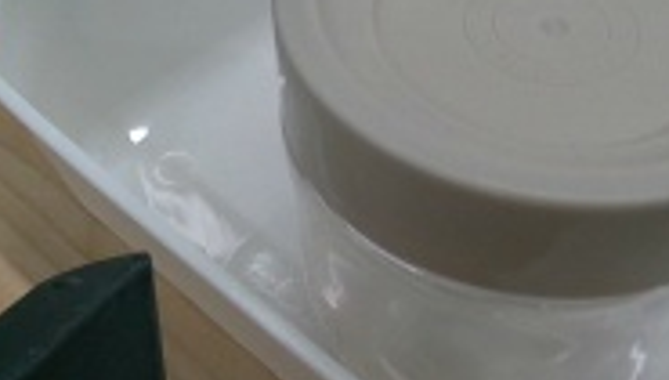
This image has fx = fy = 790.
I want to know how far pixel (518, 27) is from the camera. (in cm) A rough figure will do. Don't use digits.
eleven centimetres
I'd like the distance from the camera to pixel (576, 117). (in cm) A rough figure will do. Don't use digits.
ten centimetres
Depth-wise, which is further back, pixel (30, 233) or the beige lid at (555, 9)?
pixel (30, 233)
